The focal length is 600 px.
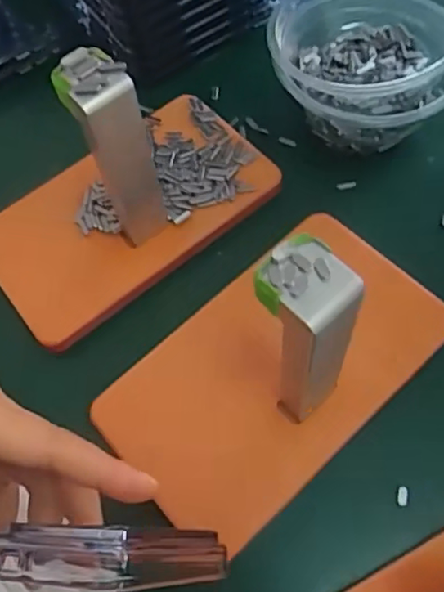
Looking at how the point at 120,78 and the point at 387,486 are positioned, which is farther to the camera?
the point at 387,486

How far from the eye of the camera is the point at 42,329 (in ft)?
1.070

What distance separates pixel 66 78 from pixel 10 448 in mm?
155

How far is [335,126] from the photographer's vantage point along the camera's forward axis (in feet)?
1.164

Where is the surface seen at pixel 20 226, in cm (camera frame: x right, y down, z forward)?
(-12.2, -4.3, 35.4)

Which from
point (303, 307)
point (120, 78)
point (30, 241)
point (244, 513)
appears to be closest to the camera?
point (303, 307)

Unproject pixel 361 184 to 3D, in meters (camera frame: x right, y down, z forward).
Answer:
(0.085, -0.069, 0.367)

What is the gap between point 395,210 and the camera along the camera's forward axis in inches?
14.15

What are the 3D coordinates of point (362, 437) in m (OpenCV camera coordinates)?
(0.068, 0.068, 0.301)

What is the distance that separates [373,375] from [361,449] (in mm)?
36

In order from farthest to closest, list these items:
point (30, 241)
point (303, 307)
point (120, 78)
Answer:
point (30, 241)
point (120, 78)
point (303, 307)

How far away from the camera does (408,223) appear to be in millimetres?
357

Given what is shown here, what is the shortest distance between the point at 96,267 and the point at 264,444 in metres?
0.135

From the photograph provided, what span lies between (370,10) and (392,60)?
36 mm

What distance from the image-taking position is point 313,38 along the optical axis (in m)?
0.366

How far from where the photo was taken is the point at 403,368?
0.304 metres

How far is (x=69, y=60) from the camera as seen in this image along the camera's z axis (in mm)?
251

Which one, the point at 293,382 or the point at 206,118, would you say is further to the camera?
the point at 206,118

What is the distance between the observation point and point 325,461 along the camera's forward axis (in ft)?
0.957

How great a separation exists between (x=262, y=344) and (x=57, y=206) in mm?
152

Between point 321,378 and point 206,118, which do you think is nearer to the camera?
point 321,378

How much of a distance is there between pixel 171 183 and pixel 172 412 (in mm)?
134

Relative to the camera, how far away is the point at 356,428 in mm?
298
